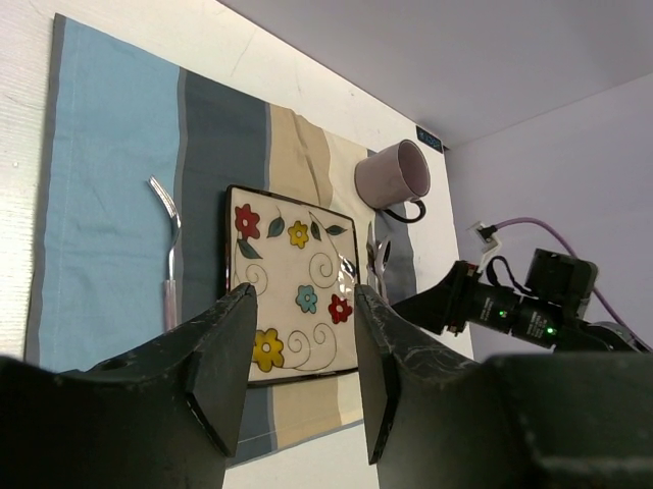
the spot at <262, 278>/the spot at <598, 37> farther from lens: spot at <598, 37>
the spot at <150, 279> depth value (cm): 36.4
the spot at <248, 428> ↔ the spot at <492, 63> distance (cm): 65.3
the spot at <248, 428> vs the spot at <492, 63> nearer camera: spot at <248, 428>
